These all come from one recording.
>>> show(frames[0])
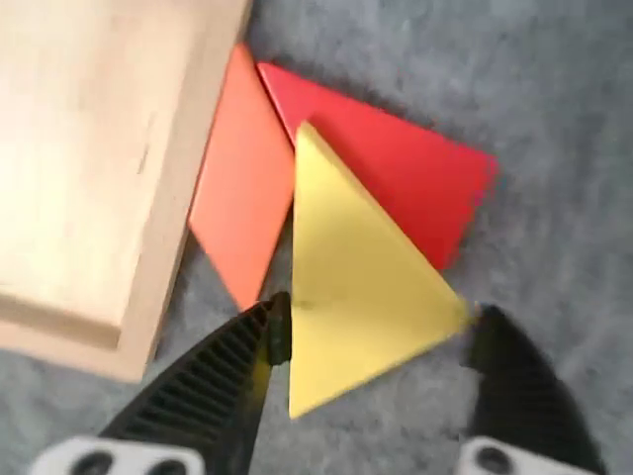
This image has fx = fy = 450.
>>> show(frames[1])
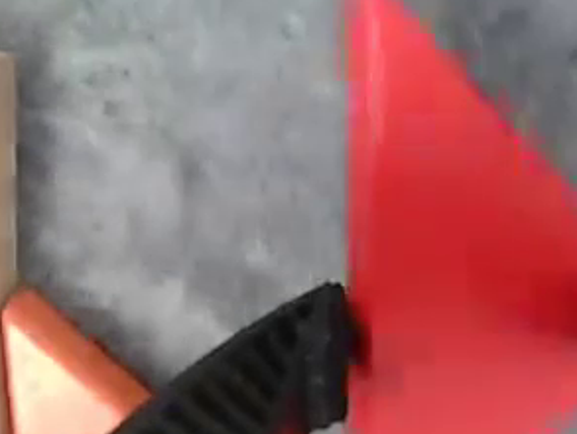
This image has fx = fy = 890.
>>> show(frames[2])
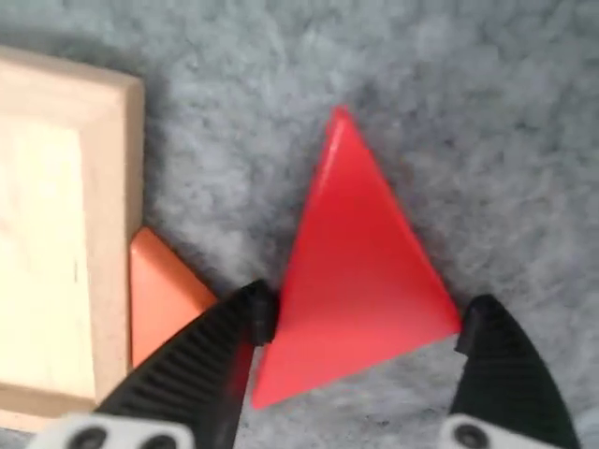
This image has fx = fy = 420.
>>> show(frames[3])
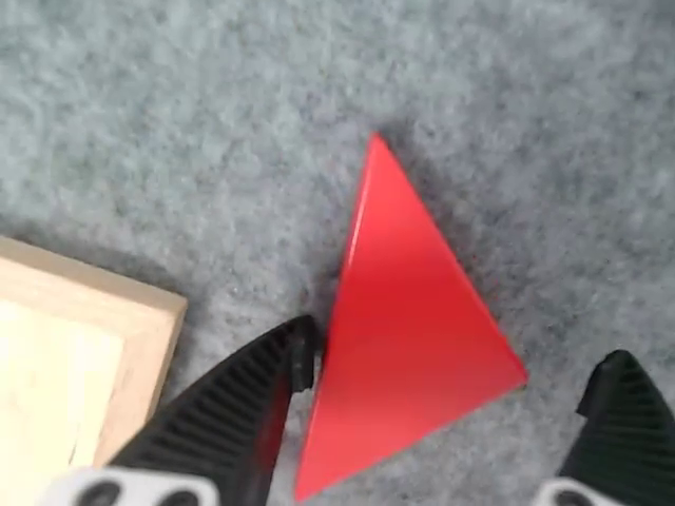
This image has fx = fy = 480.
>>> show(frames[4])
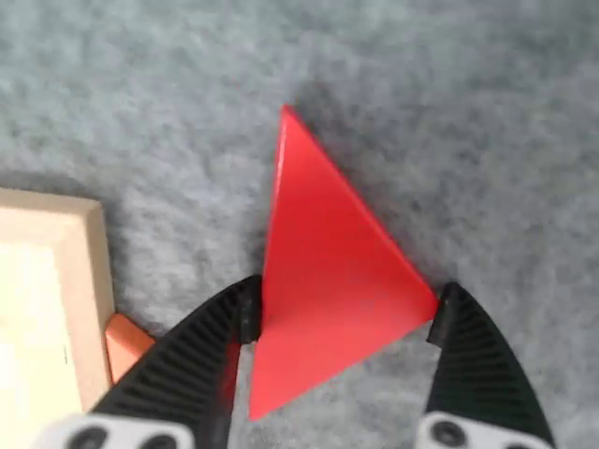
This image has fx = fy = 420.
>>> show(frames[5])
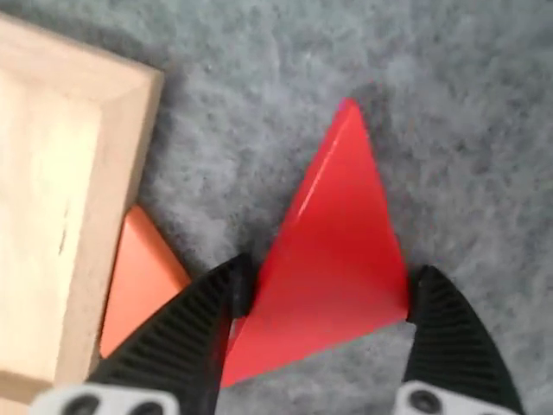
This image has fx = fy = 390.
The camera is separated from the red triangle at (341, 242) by 10.5 cm.
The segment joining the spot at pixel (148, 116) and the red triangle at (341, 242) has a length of 5.9 cm.
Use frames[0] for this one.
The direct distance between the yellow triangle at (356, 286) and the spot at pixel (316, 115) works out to 4.8 cm.
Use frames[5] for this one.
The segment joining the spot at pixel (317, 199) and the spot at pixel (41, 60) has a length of 7.2 cm.
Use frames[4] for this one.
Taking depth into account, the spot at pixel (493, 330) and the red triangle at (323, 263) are 4.2 cm apart.
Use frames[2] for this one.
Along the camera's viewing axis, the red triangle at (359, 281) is 10.5 cm out.
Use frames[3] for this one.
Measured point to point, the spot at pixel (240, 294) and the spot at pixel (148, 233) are 2.6 cm apart.
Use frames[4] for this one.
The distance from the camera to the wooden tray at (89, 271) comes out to 10.9 cm.
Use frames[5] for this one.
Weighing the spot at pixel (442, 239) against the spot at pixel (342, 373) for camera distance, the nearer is the spot at pixel (442, 239).
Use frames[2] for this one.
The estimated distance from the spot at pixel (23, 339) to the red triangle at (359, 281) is 10.5 cm.
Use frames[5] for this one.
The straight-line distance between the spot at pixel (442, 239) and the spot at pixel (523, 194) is 2.5 cm.
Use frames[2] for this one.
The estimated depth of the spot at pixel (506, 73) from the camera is 8.6 cm.
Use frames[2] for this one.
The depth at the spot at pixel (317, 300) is 11.0 cm.
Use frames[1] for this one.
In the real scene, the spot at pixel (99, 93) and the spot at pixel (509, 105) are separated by 6.0 cm, point to point.
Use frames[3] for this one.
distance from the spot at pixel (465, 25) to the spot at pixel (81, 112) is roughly 8.2 cm
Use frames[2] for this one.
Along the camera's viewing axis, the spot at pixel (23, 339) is 13.2 cm out.
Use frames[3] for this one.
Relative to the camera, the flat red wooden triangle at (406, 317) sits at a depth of 10.8 cm.
